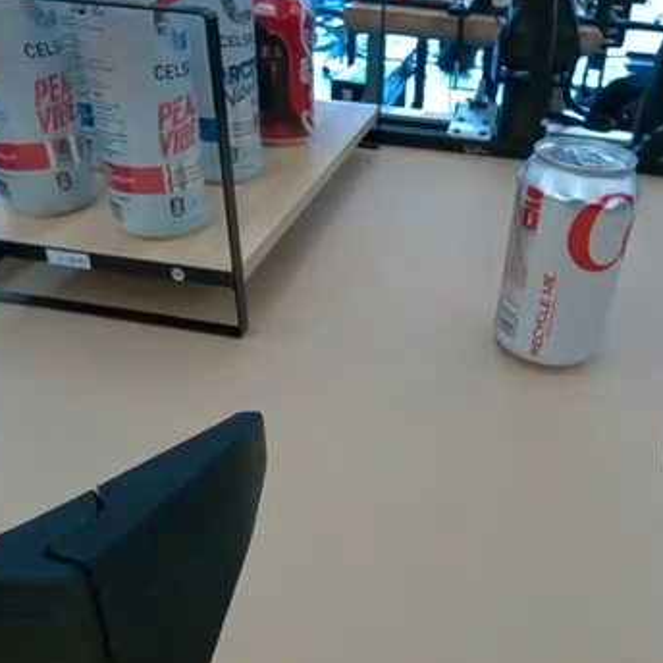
### How wide is the can, for grasping purposes?
6.6 centimetres.

### How long is the can?
13.8 centimetres.

